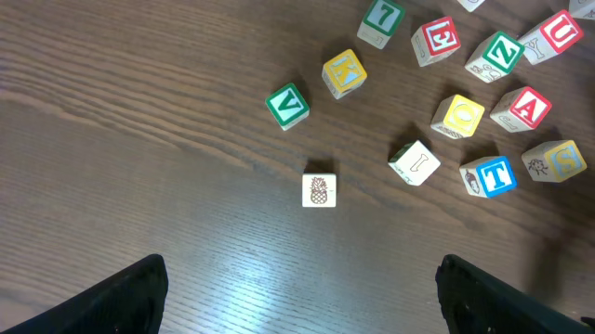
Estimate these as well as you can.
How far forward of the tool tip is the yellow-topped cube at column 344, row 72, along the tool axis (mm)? approximately 211 millimetres
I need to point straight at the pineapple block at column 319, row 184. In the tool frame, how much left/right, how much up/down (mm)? 18 millimetres right, 61 millimetres down
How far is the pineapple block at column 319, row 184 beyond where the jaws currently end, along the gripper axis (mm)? approximately 167 millimetres
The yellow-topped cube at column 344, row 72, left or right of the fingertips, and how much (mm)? 40 millimetres right
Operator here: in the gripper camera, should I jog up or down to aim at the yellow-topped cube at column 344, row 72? up
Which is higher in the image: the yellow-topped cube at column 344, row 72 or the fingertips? the yellow-topped cube at column 344, row 72
